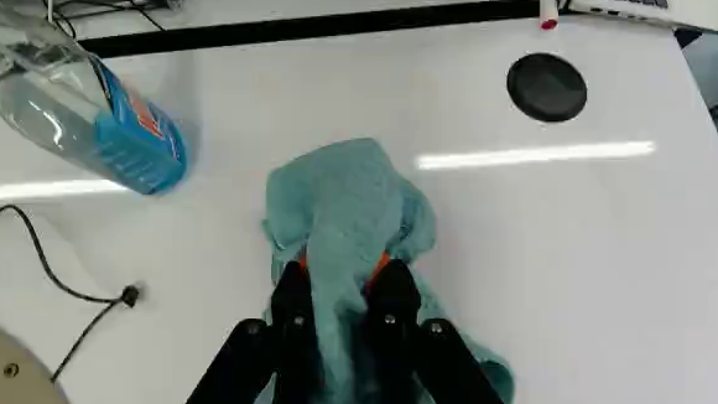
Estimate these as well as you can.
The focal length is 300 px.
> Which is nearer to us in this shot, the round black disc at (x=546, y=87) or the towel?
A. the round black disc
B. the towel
B
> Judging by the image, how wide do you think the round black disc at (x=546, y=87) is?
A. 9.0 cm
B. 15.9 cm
A
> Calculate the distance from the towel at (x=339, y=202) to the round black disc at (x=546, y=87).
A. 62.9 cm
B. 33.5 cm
B
